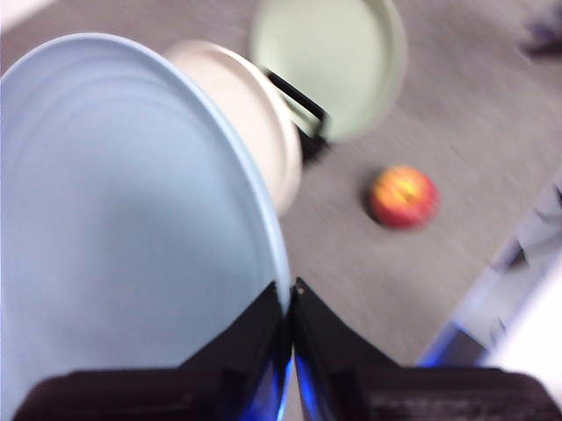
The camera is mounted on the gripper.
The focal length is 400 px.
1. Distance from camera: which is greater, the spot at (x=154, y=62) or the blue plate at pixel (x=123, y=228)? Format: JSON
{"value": "blue plate at pixel (x=123, y=228)"}
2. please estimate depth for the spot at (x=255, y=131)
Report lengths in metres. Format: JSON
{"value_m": 0.426}
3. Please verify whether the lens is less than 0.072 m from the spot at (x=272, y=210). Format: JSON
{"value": false}
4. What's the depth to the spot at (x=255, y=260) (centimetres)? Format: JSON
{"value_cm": 14.0}
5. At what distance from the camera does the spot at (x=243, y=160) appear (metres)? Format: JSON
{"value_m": 0.117}
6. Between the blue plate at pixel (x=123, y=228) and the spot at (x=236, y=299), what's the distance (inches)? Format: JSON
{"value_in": 2.6}
